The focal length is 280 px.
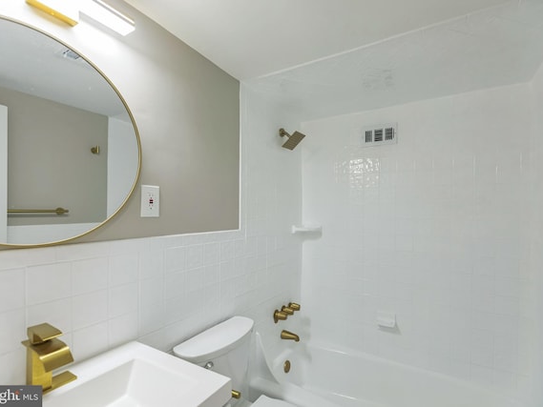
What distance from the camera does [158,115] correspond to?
1.30m

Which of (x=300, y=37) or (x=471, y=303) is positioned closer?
(x=300, y=37)

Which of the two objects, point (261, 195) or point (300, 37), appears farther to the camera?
point (261, 195)

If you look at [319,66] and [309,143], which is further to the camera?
[309,143]

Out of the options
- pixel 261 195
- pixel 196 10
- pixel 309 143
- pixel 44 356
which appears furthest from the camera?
pixel 309 143

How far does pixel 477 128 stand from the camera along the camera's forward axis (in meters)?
1.82

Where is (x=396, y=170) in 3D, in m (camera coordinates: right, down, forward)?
(0.94, -0.25, 2.09)

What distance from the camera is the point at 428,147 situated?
77.7 inches

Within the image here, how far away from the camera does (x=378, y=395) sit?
2.01 m

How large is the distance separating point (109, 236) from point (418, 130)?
2023mm

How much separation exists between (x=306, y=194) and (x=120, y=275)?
5.47 feet

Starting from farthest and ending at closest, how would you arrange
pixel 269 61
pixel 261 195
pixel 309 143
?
pixel 309 143 → pixel 261 195 → pixel 269 61

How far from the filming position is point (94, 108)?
107 cm

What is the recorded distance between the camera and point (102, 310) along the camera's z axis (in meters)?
1.07

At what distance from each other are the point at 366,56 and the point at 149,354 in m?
1.68

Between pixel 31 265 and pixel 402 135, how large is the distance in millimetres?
2181

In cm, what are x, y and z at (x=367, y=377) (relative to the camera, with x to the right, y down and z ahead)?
(72, 129, 207)

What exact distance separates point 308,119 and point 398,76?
2.97 feet

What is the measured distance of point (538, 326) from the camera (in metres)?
1.54

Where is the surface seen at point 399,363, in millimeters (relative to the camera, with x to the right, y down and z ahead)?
(936, 1172, 2034)

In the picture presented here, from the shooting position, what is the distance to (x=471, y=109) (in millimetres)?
1839

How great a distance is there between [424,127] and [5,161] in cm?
223

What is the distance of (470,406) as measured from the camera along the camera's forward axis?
177 centimetres
